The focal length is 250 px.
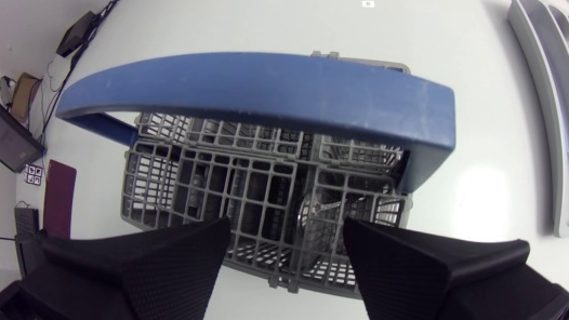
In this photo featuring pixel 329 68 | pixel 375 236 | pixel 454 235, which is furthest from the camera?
pixel 454 235

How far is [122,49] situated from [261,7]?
36.5 cm

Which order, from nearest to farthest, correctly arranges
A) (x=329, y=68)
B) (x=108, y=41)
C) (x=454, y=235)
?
(x=329, y=68)
(x=454, y=235)
(x=108, y=41)

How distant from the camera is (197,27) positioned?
1.230 feet

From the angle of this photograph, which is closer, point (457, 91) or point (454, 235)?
point (454, 235)

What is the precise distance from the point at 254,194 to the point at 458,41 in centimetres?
32.2

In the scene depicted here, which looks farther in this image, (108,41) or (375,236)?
(108,41)

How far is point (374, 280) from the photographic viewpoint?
7.9 cm

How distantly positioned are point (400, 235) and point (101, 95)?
113 millimetres

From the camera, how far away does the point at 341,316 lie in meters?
0.22

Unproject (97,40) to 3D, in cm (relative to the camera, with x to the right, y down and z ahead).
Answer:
(-58.4, -37.1, 53.3)

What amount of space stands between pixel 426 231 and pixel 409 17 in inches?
10.99

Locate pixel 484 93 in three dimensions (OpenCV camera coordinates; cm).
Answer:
(24.5, -8.2, 22.1)

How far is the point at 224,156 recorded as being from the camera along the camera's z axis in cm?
16.2

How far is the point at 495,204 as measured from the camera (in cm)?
19.5

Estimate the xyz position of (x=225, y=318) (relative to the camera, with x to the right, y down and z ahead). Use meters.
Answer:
(-0.075, 0.198, 0.256)

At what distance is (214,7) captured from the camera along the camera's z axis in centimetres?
37.7

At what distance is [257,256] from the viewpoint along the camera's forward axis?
0.14m

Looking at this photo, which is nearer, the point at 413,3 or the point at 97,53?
the point at 413,3

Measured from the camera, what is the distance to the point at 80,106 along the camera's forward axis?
71mm

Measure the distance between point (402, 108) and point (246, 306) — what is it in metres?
0.28

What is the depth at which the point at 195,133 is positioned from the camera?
6.77 inches

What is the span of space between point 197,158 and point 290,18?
26.6 cm
